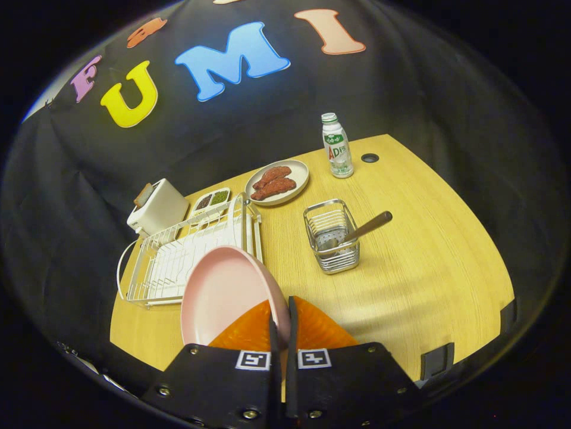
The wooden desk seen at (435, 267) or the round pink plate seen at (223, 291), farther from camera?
The wooden desk is deeper.
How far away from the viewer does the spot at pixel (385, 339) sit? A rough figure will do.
Roughly 8 in from the viewpoint.
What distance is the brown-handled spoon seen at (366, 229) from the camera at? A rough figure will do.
9 in, roughly.
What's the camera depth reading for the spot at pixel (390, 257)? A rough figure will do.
Approximately 12 in.
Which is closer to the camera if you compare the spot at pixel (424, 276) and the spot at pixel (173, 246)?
The spot at pixel (424, 276), by the look of it.
